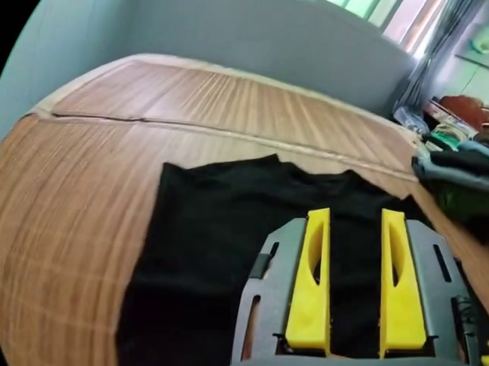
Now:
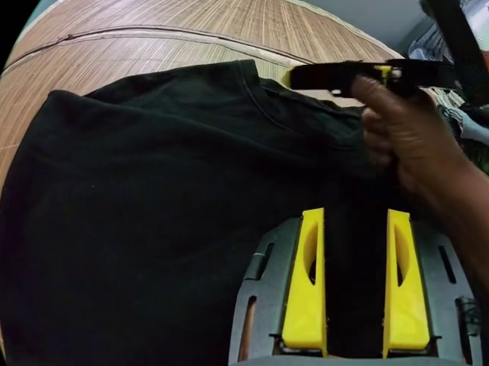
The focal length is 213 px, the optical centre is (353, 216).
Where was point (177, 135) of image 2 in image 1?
[251, 193]
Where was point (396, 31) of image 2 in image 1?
[378, 96]
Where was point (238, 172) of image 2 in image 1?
[281, 209]
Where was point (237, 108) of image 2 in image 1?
[275, 181]
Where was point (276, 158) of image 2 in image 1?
[298, 203]
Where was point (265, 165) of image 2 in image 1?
[293, 206]
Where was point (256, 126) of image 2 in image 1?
[286, 189]
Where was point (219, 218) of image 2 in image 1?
[276, 226]
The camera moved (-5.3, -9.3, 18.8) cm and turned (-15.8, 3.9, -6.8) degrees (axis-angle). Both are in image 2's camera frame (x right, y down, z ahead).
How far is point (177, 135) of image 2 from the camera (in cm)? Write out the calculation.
In image 1: (251, 193)
Lens distortion: too large to triangulate
Estimated depth ≈ 13.1 cm
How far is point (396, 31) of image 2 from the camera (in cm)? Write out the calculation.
In image 1: (378, 96)
Lens distortion: too large to triangulate
Estimated depth ≈ 148.5 cm
